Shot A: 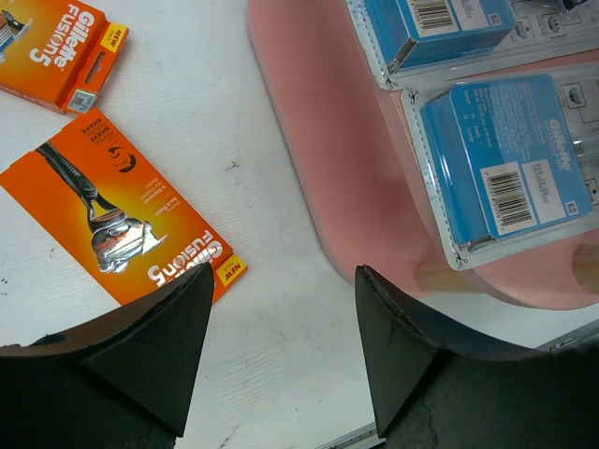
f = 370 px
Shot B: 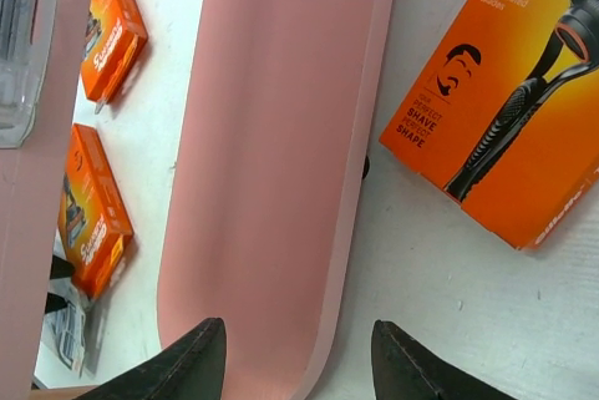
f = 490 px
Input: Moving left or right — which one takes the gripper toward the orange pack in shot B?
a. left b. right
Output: b
